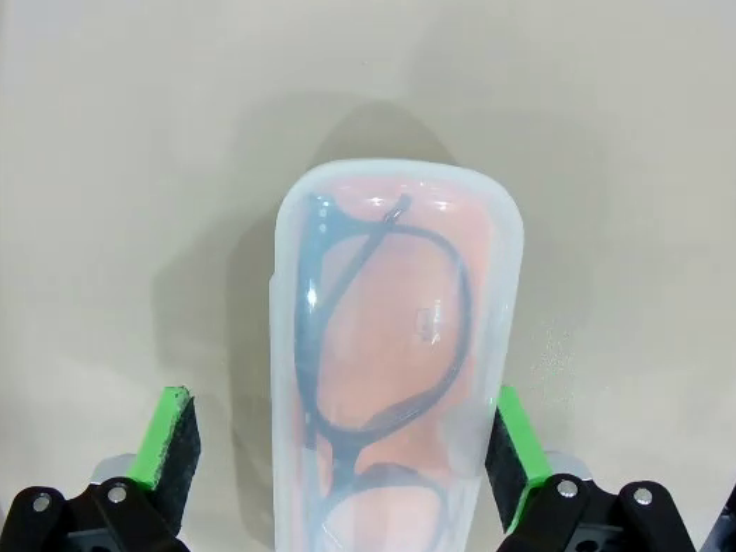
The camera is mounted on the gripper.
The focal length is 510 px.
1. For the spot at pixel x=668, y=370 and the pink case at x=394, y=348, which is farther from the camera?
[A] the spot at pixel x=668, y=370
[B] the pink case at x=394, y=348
[A] the spot at pixel x=668, y=370
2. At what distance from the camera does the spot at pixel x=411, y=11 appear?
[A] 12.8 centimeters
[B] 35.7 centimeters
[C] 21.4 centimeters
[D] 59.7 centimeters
[A] 12.8 centimeters
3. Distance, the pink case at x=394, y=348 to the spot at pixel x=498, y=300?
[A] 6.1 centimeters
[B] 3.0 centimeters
[B] 3.0 centimeters
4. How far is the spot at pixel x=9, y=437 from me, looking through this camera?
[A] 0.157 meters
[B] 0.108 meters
[A] 0.157 meters
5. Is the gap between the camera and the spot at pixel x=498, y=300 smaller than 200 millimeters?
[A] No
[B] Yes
[B] Yes
